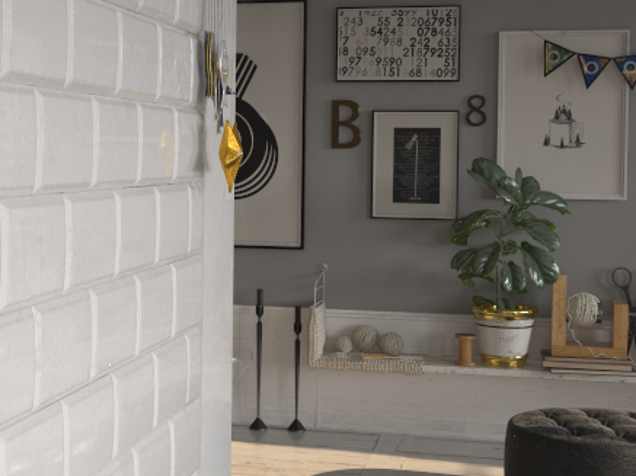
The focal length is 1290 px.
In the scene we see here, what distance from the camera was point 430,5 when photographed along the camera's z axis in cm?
628

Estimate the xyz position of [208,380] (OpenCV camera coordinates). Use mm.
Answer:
(-187, 243, 2202)

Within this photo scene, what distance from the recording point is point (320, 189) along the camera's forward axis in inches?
253

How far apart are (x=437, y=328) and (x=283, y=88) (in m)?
1.39

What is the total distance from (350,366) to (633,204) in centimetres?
152

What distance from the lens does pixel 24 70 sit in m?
1.33

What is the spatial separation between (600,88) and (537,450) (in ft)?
6.61

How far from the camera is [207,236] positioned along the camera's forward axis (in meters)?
2.16

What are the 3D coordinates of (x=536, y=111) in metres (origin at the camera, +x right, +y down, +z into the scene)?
(1.02, -0.60, 6.22)

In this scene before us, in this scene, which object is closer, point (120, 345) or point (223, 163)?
point (120, 345)

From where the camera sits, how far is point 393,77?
6.30 metres

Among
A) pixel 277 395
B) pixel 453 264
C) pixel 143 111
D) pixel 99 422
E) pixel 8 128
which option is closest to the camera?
pixel 8 128

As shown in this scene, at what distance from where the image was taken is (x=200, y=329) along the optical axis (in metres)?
2.15

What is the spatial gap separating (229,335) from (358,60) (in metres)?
4.12

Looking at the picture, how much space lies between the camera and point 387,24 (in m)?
6.29

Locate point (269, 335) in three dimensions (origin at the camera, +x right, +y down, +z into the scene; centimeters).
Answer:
(-24, 49, 650)

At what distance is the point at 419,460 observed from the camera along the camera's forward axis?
19.3 ft

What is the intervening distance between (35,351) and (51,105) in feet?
0.90

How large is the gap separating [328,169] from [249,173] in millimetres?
392

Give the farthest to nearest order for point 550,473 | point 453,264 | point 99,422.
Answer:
point 453,264
point 550,473
point 99,422

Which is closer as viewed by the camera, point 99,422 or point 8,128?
point 8,128

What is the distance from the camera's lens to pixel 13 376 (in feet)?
4.33

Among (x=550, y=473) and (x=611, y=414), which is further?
(x=611, y=414)
